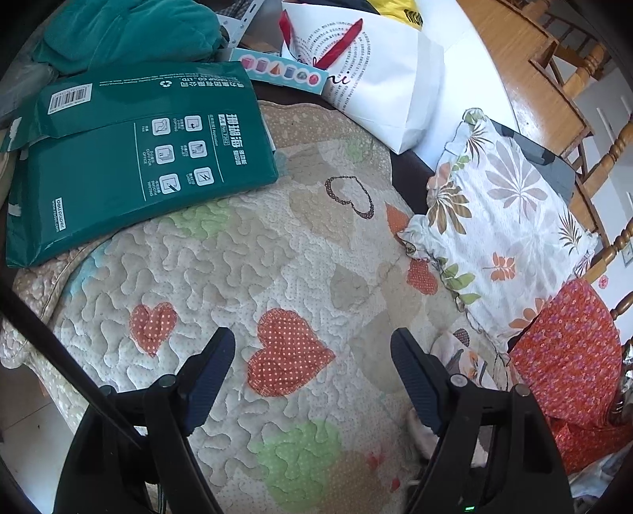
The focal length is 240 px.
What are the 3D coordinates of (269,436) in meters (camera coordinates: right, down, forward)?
(-0.037, 0.144, 0.165)

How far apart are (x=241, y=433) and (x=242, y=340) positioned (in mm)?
83

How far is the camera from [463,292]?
432 millimetres

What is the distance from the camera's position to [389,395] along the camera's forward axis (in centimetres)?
25.8

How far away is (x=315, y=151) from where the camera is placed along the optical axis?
1.415 ft

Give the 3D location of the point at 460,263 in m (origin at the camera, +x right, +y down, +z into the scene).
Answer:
(0.298, -0.002, 0.429)

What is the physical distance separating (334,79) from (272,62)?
147mm

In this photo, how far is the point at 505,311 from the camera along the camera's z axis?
1.313 feet

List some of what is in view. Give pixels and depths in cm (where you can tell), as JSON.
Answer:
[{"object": "pale garment", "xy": [459, 356], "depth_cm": 32.0}, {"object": "quilt", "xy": [245, 261], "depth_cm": 24.4}, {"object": "green paper ream package", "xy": [135, 158], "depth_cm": 17.0}, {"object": "red flowered cloth", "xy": [570, 356]}, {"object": "white leaf-print pillow", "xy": [506, 222], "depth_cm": 38.2}, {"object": "white paper bag", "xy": [376, 79], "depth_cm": 38.7}]

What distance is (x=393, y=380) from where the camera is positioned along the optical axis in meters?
0.274

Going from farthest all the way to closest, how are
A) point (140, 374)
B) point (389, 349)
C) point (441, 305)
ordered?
point (441, 305), point (389, 349), point (140, 374)

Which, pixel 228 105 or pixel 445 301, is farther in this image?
pixel 445 301

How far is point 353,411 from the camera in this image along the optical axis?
22.0cm

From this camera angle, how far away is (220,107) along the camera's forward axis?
0.758 ft

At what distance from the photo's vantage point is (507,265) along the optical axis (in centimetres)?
38.8

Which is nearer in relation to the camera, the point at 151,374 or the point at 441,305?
the point at 151,374

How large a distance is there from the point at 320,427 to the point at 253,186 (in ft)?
0.898

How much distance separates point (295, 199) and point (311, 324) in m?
0.175
